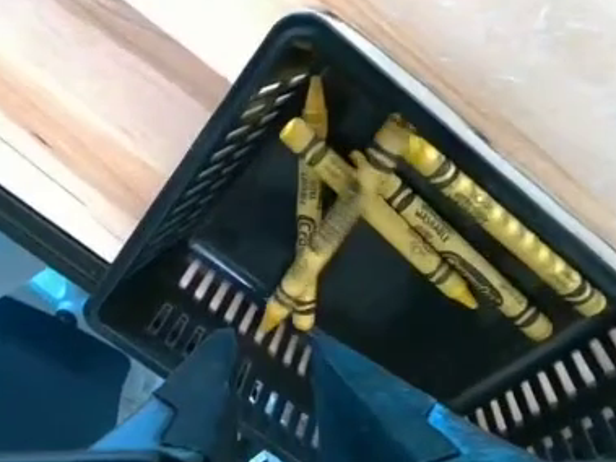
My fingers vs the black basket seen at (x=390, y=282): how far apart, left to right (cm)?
5 centimeters right
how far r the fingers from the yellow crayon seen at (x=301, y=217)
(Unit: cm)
8 centimeters
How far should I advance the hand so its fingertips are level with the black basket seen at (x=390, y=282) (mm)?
83 millimeters
